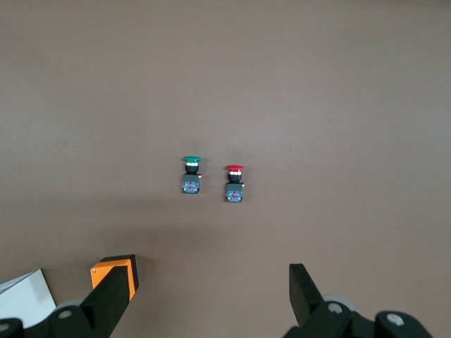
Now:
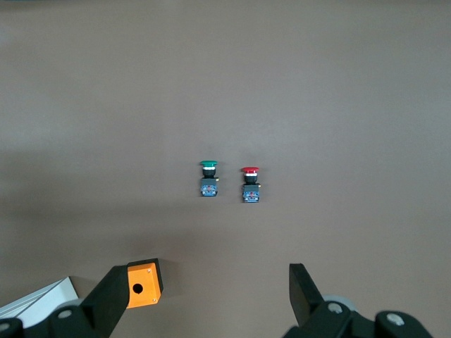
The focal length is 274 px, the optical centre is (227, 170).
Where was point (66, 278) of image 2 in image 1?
[38, 270]
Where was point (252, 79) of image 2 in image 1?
[242, 75]
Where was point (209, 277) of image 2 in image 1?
[187, 276]
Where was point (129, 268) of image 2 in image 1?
[103, 263]
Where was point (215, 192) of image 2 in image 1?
[196, 189]
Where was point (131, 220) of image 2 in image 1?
[109, 213]
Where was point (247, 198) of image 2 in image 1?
[230, 197]
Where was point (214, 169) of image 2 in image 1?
[197, 165]
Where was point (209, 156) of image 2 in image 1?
[193, 152]
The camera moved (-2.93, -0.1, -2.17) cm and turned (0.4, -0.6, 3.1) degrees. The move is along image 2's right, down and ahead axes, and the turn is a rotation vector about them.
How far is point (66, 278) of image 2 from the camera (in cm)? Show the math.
Same point in image 1: (38, 270)
Lens distortion: small
Corrected for the turn = (38, 270) rotated by (-0.4, 0.6, -3.1) degrees = (47, 281)
Shift in x = 47 - 66 = -19 px
Pixels from centre = 47 - 227 = -180 px
Depth = (focal length * move right - pixels from centre * move ahead) / shift = (274 * (-2.93) - (-180) * (-2.17)) / (-19) = (-802.82 - 390.6) / (-19) = -1193.42 / (-19) = 62.8 cm
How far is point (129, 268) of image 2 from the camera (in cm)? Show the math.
Same point in image 1: (103, 263)
Lens distortion: small
Corrected for the turn = (103, 263) rotated by (-0.4, 0.6, -3.1) degrees = (111, 271)
Shift in x = 111 - 129 = -18 px
Pixels from centre = 111 - 227 = -116 px
Depth = (focal length * move right - pixels from centre * move ahead) / shift = (274 * (-2.93) - (-116) * (-2.17)) / (-18) = (-802.82 - 251.72) / (-18) = -1054.54 / (-18) = 58.6 cm
